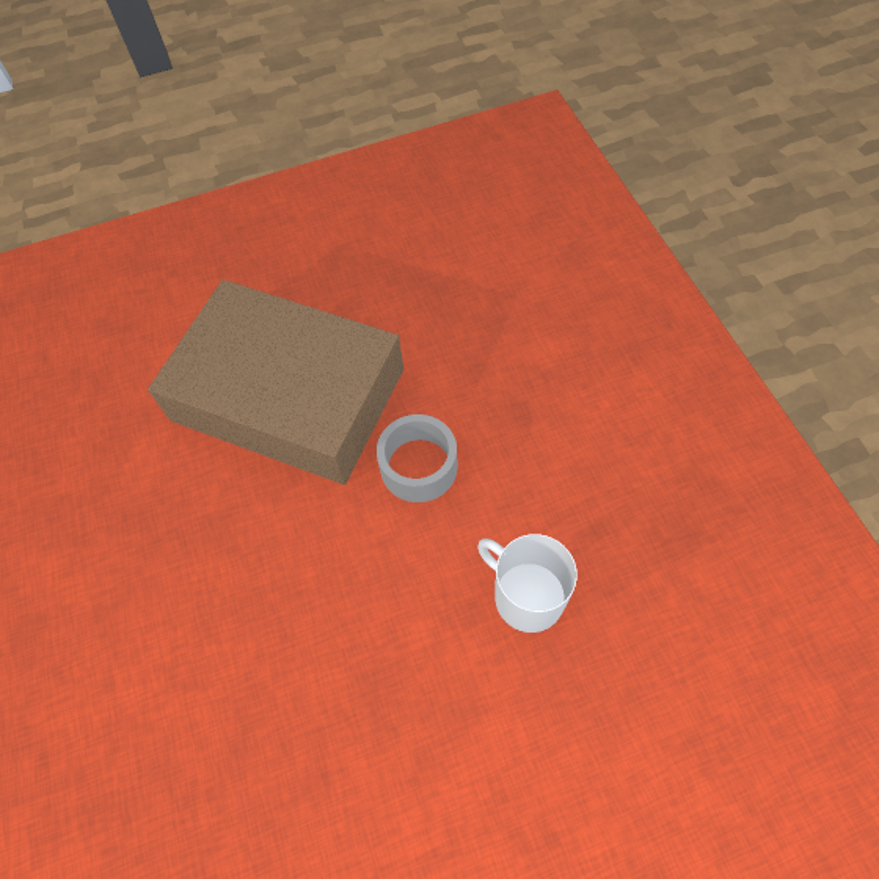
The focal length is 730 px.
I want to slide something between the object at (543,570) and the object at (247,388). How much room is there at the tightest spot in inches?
7.3 inches
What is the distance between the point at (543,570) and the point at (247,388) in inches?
16.1 inches
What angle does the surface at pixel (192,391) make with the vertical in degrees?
90 degrees
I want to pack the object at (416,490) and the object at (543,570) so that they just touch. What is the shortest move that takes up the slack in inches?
3.6 inches
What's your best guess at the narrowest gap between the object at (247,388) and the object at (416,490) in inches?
1.1 inches
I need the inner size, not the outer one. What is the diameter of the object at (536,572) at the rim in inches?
3.1 inches
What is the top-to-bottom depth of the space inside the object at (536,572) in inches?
3.5 inches
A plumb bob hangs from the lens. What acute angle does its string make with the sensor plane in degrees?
62 degrees
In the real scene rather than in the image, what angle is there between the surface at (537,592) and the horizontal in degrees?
0 degrees
